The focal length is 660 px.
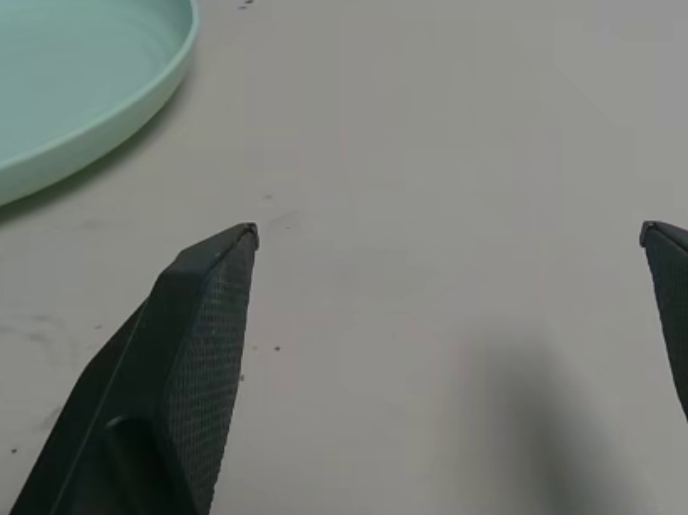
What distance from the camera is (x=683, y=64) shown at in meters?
0.245

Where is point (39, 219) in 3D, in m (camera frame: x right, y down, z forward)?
(-0.090, -0.012, 0.202)

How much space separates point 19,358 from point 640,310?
0.510ft

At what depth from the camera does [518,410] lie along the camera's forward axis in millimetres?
150

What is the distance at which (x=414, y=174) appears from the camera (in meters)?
0.205

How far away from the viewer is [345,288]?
0.174 meters

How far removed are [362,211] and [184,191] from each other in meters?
0.055

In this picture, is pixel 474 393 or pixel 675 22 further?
pixel 675 22

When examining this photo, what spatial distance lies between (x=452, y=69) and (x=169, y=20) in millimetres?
119

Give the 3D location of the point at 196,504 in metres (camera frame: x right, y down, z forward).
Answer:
(-0.019, 0.032, 0.091)

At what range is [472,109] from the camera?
0.752 feet

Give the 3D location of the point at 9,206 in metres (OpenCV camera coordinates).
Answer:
(-0.102, -0.016, 0.209)

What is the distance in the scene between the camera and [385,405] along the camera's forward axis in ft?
0.495

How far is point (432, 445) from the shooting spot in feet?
0.473

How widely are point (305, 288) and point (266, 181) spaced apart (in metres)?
0.047

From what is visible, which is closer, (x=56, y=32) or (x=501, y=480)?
(x=501, y=480)

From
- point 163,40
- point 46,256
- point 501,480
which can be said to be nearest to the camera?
point 501,480

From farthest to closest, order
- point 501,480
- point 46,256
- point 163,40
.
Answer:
1. point 163,40
2. point 46,256
3. point 501,480

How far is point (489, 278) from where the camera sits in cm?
17.4

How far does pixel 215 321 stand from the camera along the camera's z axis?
0.103 metres

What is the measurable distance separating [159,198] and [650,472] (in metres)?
0.151

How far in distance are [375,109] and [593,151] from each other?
0.076m

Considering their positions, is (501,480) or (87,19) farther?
(87,19)
